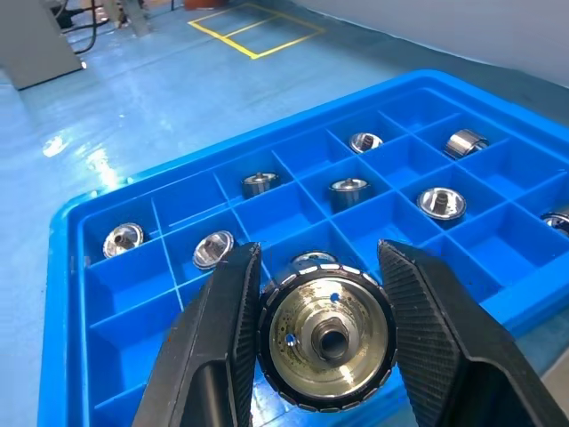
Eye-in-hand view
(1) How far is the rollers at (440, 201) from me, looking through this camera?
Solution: I'd say 23.5 cm.
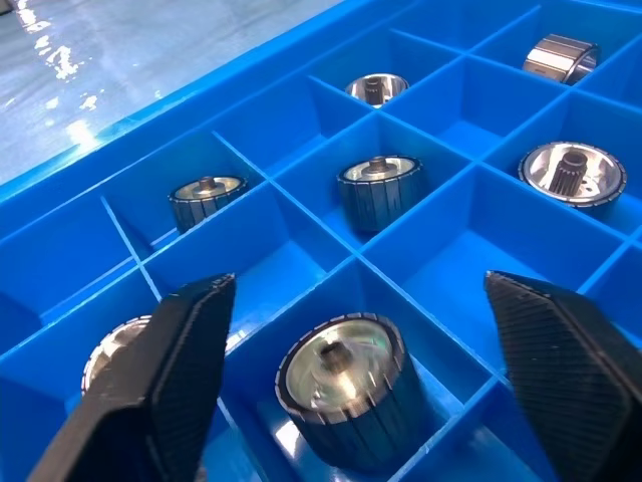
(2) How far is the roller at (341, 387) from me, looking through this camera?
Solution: I'd say 10.5 cm.
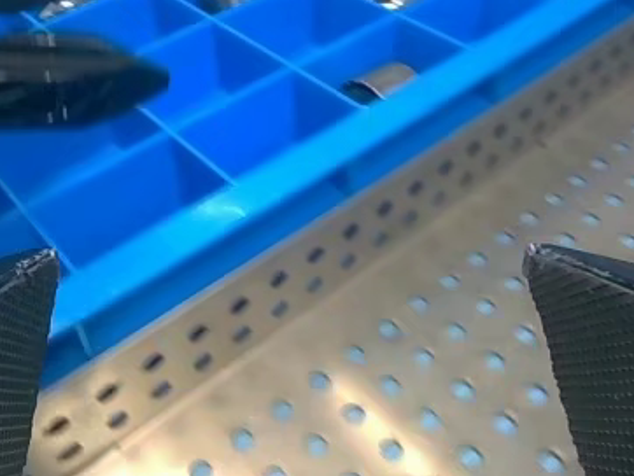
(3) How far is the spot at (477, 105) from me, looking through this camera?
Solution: I'd say 26.2 cm.
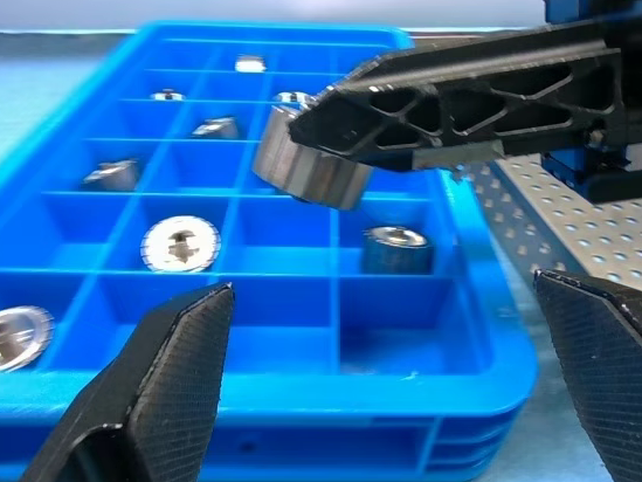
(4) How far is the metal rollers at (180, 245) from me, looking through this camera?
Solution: I'd say 22.5 cm.
